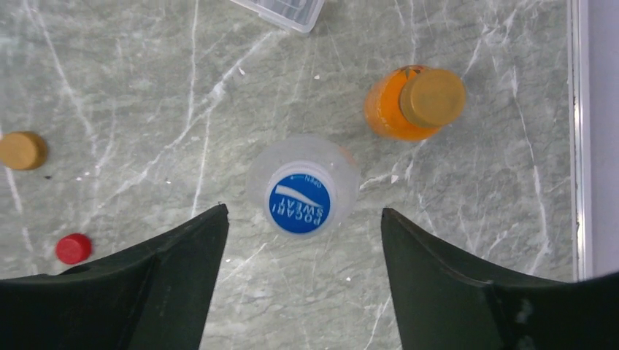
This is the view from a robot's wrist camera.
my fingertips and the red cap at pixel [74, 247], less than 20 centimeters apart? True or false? False
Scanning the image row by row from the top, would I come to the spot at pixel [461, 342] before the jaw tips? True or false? False
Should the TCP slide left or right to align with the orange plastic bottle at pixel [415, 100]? Right
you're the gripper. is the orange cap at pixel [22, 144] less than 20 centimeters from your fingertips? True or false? False
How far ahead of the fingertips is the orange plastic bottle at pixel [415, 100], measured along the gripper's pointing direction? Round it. 9 centimeters
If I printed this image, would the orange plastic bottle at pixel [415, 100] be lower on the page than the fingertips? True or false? False
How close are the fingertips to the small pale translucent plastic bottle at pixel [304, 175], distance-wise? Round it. 3 centimeters
